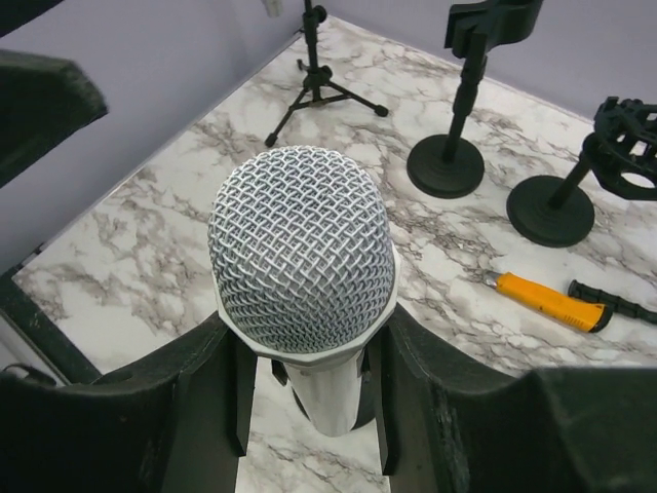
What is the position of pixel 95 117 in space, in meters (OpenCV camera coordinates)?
(-0.054, -0.030, 0.091)

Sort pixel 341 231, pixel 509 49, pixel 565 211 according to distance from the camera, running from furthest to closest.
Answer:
pixel 509 49, pixel 565 211, pixel 341 231

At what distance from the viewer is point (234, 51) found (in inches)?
27.90

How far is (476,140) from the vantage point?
0.612 metres

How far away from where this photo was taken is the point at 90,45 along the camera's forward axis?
51.4cm

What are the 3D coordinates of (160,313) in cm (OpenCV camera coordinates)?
(-21.6, 8.2, 50.7)

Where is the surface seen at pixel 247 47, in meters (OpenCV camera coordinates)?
(-0.152, -0.365, 0.728)

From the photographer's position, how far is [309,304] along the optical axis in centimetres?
8.2

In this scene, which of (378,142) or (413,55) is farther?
(413,55)

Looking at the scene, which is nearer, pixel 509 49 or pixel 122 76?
pixel 122 76

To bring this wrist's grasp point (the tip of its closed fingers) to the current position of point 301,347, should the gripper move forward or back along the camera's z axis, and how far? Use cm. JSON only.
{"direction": "back", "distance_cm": 5.7}

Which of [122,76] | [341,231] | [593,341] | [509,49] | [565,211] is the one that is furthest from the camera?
[509,49]

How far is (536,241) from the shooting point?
0.521 m

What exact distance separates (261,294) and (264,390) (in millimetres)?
406

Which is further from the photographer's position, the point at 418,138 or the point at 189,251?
the point at 418,138

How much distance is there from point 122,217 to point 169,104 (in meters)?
0.209

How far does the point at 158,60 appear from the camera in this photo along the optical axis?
0.600m

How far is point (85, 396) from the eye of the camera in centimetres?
4.3

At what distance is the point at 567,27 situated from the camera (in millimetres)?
552

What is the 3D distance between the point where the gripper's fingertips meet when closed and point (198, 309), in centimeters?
39.7

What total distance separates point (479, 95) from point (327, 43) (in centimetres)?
29.4

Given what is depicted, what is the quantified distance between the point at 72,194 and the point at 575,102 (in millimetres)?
782

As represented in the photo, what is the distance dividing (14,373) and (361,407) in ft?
1.372

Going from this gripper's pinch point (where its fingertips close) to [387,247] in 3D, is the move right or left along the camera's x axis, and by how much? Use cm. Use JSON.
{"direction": "right", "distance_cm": 1.9}

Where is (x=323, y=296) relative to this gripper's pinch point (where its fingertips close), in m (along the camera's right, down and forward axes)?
(0.005, -0.010, -0.067)

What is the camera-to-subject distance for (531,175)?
0.575 metres

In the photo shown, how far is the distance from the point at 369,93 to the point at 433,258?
1.043ft
